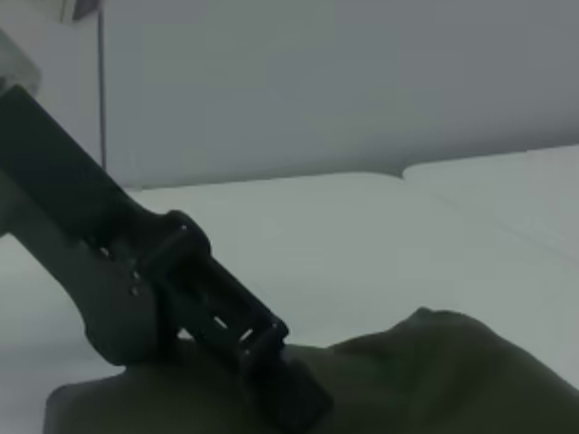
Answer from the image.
Given the spot at pixel (319, 163) and the spot at pixel (13, 57), the farther one from the lens is the spot at pixel (319, 163).
Comparing how far the spot at pixel (353, 125) and the spot at pixel (209, 373) are from the camera, the nearer is the spot at pixel (209, 373).
Ranking the spot at pixel (7, 277) and the spot at pixel (387, 119) by depth, the farther comes out as the spot at pixel (387, 119).
From the viewpoint of this photo, the spot at pixel (121, 95) is 79.6 centimeters away.
The spot at pixel (353, 125) lies at a distance from the spot at pixel (13, 57) of about 45.5 centimeters.
The real-world distance between the spot at pixel (209, 373) and the spot at pixel (7, 277) is approximately 21.0 centimeters.
